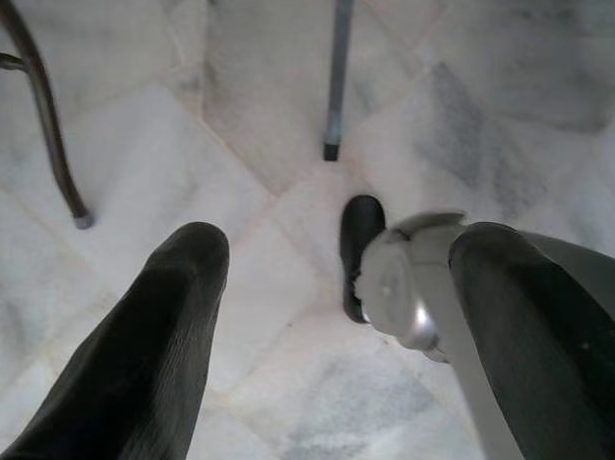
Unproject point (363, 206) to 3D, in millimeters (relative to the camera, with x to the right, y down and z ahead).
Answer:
(84, -35, 600)

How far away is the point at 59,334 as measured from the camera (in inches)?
24.77

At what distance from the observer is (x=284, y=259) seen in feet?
2.024

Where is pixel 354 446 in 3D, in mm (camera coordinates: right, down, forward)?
(74, 344, 637)

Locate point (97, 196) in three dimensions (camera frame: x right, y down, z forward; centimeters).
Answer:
(-31.7, -5.1, 61.0)

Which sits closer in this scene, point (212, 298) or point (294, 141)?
point (212, 298)

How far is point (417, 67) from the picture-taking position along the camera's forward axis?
604mm

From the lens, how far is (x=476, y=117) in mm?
610

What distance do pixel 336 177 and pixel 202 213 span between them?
0.209 metres

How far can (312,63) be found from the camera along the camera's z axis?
59.9 cm

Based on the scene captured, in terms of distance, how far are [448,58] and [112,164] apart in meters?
0.532

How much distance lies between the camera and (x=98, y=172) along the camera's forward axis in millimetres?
607

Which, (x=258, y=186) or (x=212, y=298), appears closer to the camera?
(x=212, y=298)

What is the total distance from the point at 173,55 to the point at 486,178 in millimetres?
509

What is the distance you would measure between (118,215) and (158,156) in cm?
10.9

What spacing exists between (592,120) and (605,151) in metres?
0.053

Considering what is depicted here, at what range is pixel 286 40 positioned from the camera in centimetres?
59.7

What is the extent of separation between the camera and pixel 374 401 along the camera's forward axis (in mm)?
632

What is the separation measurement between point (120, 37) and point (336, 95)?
348 millimetres

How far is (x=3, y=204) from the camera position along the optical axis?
2.007ft
